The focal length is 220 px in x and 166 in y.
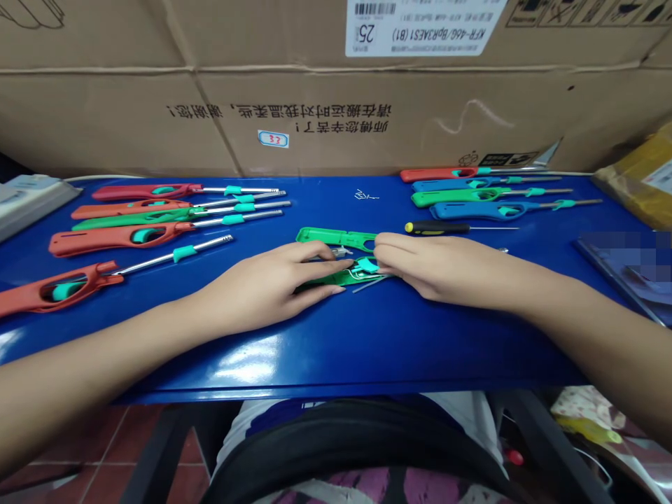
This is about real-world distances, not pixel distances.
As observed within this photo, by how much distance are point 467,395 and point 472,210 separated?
1.194ft

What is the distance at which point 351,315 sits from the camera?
0.802ft

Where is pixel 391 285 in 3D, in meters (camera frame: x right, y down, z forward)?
(0.059, 0.047, 0.242)

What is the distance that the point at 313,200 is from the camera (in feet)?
1.146

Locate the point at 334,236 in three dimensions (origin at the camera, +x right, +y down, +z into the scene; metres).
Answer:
(-0.002, -0.028, 0.294)

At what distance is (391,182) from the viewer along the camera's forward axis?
0.386 m

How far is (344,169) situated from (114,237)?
349 millimetres

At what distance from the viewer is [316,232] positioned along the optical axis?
0.298 metres

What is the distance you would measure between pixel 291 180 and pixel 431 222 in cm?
25.6

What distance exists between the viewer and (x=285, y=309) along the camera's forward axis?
190 millimetres

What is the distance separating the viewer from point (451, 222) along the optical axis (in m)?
0.298

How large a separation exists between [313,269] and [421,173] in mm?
312

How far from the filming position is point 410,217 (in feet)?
1.093

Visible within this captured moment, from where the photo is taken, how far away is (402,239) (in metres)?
0.198

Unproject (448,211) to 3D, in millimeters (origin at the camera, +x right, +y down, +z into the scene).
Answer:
(155, -74, 311)

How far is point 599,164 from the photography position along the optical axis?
0.405 meters
